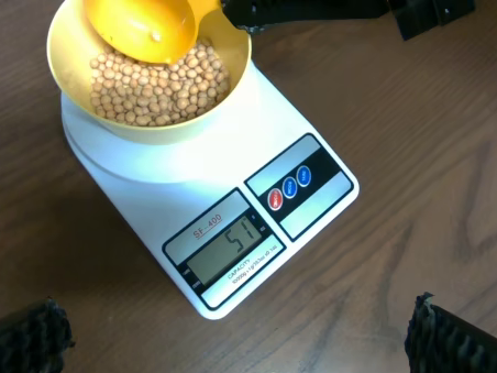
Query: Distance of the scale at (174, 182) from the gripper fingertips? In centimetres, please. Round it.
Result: It's 16 cm.
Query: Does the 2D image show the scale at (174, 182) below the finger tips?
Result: No.
